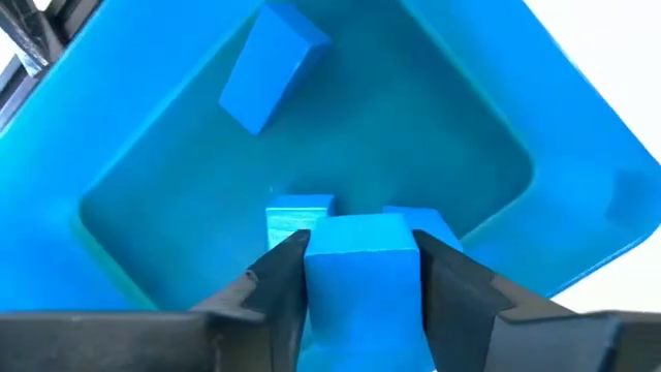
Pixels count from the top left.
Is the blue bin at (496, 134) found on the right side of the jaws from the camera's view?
yes
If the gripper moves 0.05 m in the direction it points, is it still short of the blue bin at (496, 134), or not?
yes
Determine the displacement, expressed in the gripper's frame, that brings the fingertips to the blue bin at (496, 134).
right by 0.074 m, then up by 0.023 m, then forward by 0.075 m
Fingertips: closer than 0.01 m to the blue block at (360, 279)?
no
